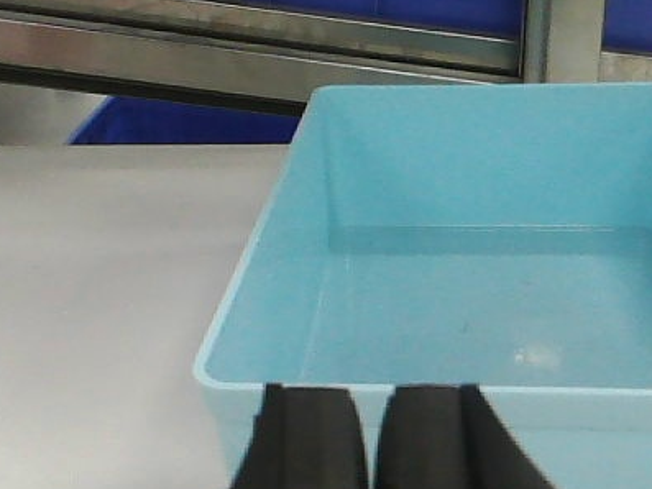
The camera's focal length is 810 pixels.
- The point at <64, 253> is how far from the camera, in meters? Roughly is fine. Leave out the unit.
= 0.54
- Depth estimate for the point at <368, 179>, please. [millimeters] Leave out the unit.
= 527
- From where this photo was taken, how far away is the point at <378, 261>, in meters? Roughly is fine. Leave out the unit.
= 0.51
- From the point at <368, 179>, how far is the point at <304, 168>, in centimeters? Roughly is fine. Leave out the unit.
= 10
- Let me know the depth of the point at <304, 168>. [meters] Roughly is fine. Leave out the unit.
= 0.44
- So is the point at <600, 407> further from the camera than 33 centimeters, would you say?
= no
